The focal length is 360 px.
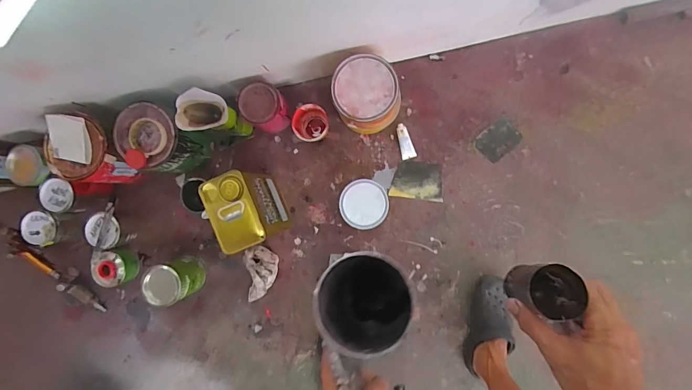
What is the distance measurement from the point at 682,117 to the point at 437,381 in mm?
954

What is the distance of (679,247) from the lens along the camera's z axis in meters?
0.952

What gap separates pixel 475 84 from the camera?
1.008 metres

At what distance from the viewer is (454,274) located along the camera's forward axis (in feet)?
3.254

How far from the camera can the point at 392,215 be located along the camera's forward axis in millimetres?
1018

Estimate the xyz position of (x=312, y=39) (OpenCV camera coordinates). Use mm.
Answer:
(-95, -436, 1019)

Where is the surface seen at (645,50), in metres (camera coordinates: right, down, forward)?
(0.804, -0.388, 0.976)

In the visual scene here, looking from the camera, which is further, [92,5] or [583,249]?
[583,249]

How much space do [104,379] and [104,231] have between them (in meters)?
0.483

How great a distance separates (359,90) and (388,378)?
2.562ft

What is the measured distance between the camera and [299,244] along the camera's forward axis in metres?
1.050

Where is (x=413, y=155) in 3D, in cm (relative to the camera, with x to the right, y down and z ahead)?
(18.6, -10.9, 100.2)

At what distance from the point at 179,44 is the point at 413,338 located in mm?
1017

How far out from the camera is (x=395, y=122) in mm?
1009

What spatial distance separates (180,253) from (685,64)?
4.968 feet

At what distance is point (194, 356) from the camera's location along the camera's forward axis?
108.3 cm

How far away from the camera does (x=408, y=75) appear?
1.010 meters

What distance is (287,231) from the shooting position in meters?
1.048

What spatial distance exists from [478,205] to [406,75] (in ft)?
1.342

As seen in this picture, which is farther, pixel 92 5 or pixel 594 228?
pixel 594 228

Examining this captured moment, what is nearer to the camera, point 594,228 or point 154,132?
point 154,132
